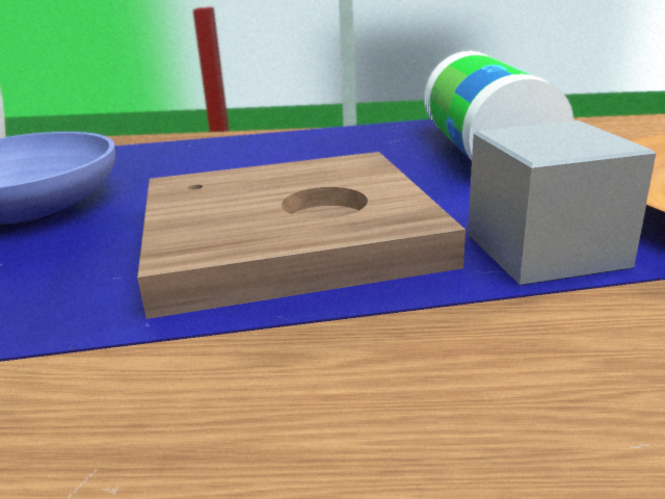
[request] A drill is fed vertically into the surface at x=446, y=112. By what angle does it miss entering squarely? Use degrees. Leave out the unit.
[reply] 87
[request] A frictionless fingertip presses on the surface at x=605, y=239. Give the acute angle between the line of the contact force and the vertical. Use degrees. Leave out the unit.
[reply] 90
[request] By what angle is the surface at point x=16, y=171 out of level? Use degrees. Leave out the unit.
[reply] 37
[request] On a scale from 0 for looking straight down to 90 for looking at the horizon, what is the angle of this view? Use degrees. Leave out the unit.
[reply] 64
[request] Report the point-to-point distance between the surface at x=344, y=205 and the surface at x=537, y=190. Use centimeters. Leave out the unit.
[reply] 11.9
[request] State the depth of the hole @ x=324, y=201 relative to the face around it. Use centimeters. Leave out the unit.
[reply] 1.1
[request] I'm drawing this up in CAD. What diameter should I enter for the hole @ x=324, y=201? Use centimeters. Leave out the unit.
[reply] 4.6
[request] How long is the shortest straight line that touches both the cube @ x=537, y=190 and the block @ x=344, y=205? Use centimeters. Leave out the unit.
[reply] 1.6
